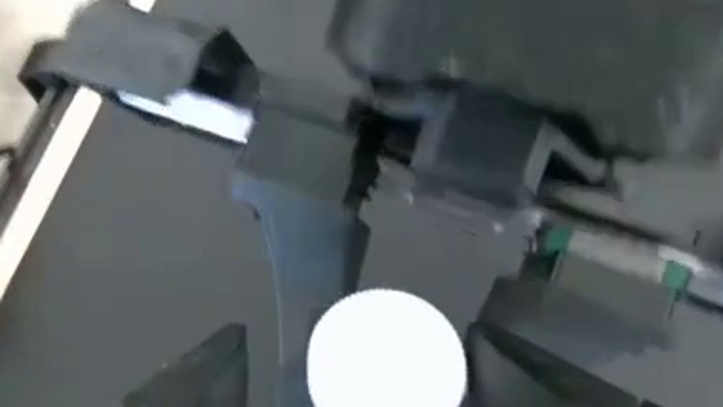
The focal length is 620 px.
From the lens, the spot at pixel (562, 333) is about 121 mm away.
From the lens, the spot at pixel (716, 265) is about 127 mm away.
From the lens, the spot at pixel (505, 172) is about 112 mm away.
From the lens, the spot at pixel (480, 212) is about 127 mm away.
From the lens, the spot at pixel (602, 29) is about 69 mm away.
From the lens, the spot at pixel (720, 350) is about 256 mm away.
